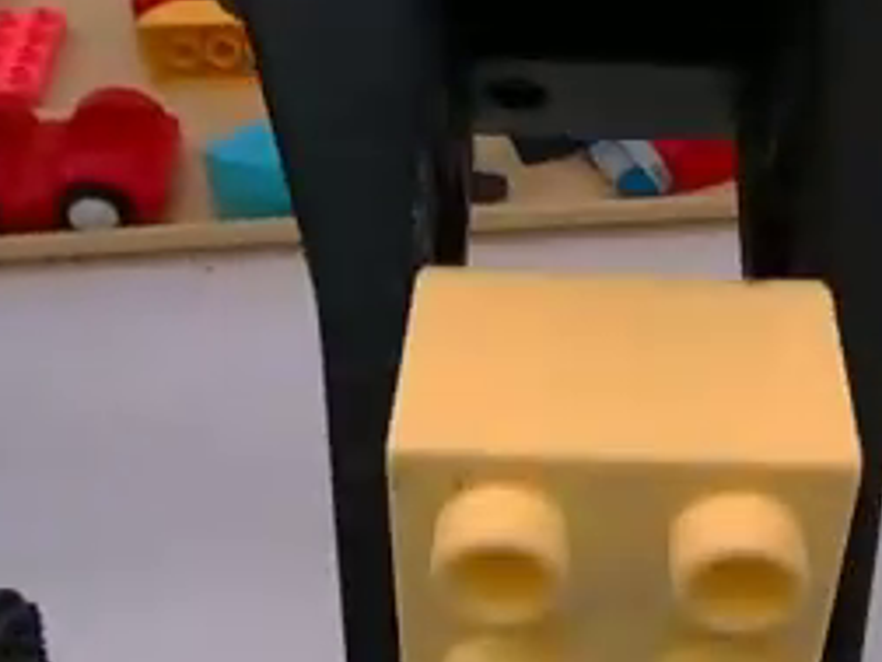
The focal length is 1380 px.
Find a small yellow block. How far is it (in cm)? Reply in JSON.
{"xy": [624, 390], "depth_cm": 9.7}
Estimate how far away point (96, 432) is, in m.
0.424
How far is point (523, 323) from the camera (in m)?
0.101
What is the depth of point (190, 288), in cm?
47.9
